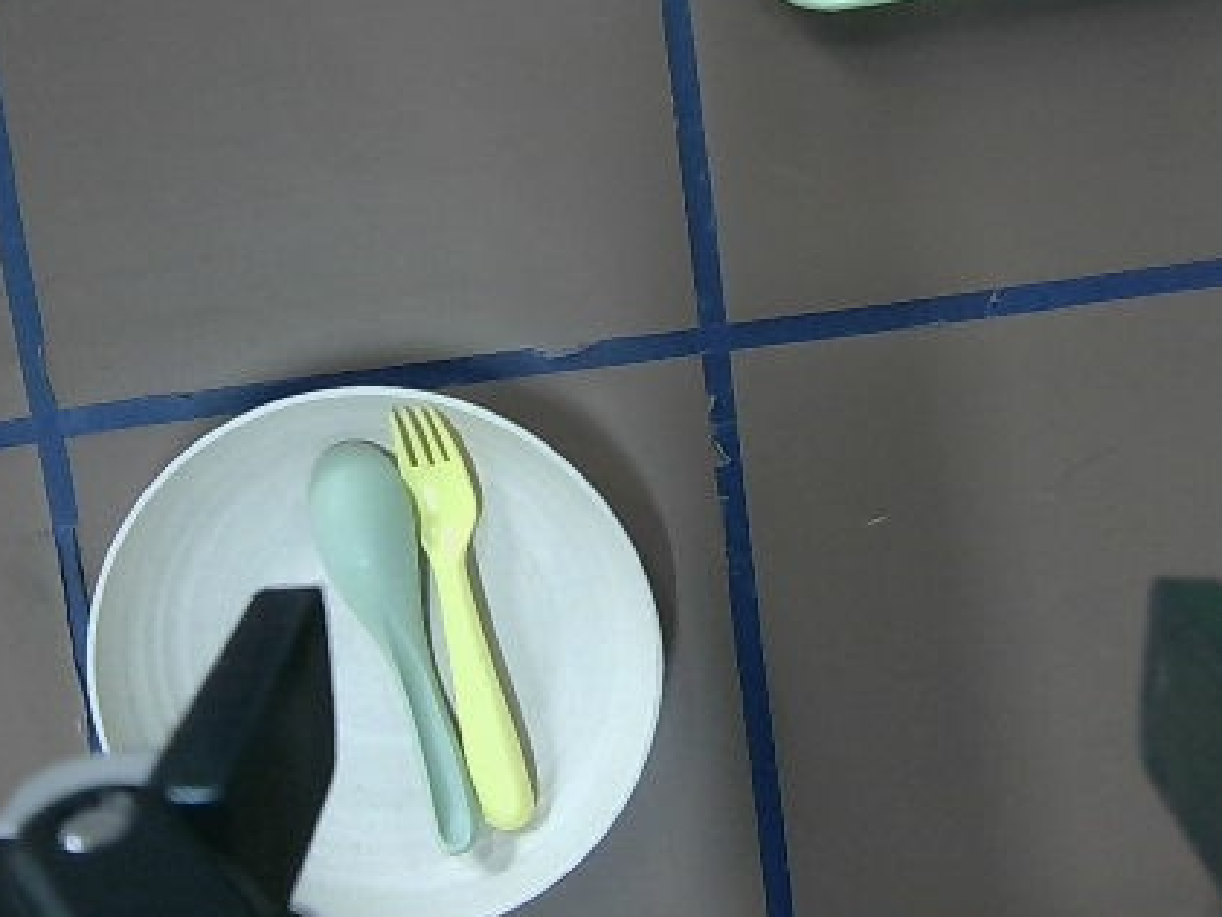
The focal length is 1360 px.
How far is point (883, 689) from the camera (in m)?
0.50
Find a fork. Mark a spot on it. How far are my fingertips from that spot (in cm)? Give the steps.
Where the fingertips would meet: at (734, 620), depth ~ 15.9 cm
Fork: at (428, 448), depth ~ 48.0 cm
Ahead = object depth - fingertip depth = 48.0 - 15.9 = 32.1 cm
Right of the fingertips ~ -8.5 cm
Down from the fingertips ~ 1.7 cm
Distance = sqrt(ahead**2 + right**2 + down**2) = sqrt(32.1**2 + (-8.5)**2 + 1.7**2) = 33.2 cm
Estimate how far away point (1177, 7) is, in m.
0.47
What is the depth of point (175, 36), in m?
0.47
